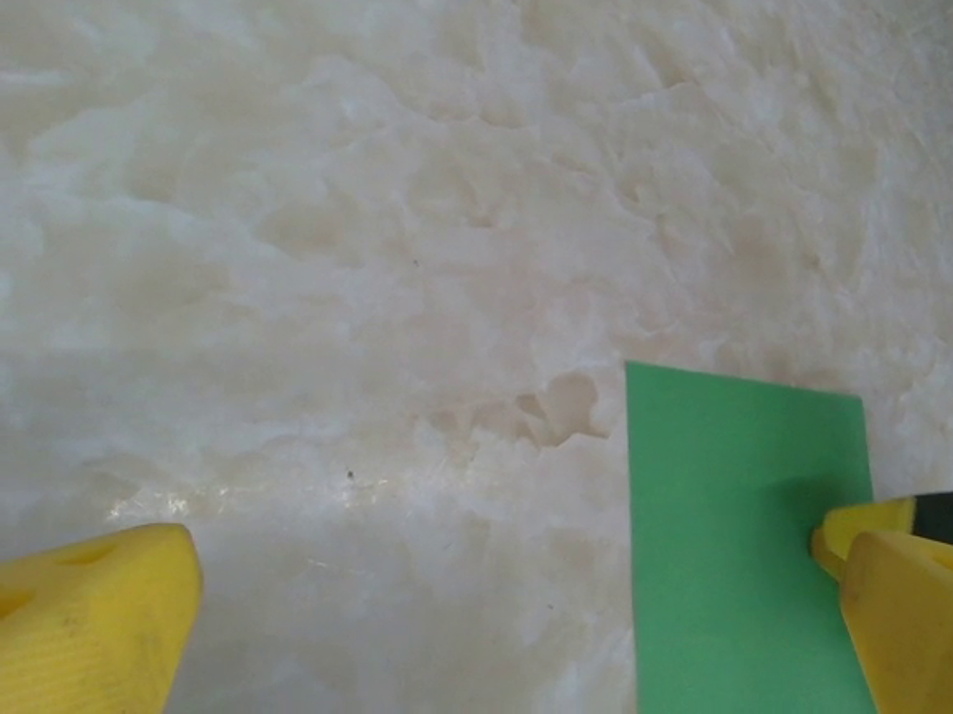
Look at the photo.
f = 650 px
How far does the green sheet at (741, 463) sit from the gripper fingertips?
Around 0.238 m
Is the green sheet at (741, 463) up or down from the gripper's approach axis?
Down
